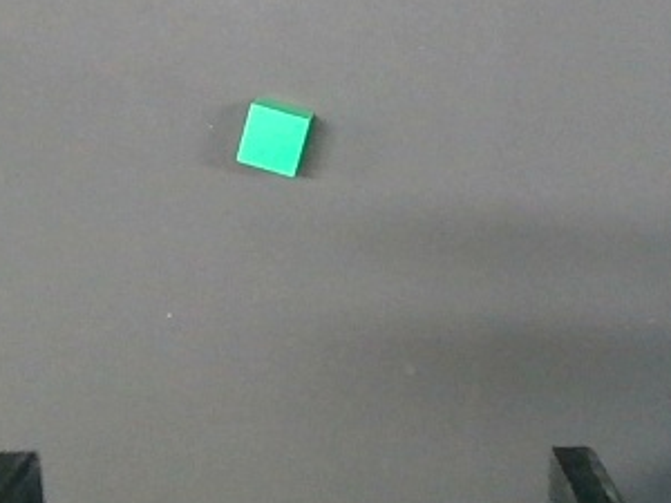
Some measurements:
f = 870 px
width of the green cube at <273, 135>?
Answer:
My estimate is 38 mm.
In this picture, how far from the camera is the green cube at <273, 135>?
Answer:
I'd estimate 518 mm.
